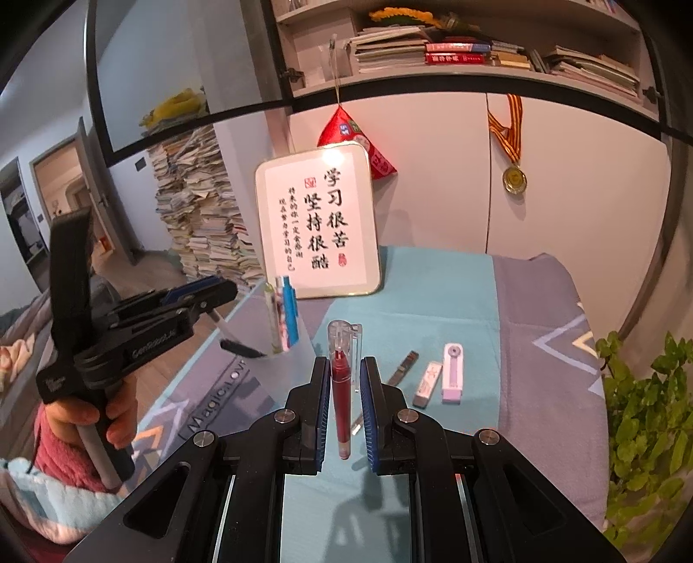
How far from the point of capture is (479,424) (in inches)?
8.87

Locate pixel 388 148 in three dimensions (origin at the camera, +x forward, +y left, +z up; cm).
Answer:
(56.4, -10.5, 35.2)

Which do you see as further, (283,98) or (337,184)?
(283,98)

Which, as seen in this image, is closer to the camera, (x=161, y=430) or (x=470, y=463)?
(x=470, y=463)

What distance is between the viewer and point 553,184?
0.425m

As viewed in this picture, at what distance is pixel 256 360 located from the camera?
0.748 ft

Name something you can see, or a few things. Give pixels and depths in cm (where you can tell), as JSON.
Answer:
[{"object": "framed sign", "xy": [318, 225], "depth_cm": 40.3}, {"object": "potted plant", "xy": [641, 412]}, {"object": "red pen", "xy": [340, 390]}]

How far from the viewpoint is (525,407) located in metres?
0.221

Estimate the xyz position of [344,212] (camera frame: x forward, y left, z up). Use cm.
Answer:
(39.1, 0.0, 12.6)

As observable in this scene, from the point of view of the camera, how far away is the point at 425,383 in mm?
268

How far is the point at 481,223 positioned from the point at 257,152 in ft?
2.077

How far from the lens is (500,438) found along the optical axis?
2.48 inches

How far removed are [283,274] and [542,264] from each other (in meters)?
0.472

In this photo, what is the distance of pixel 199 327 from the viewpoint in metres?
1.275

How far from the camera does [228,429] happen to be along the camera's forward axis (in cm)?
26.7

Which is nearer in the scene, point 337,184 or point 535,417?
point 535,417

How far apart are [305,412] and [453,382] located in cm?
22.6

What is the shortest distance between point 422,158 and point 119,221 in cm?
354.1
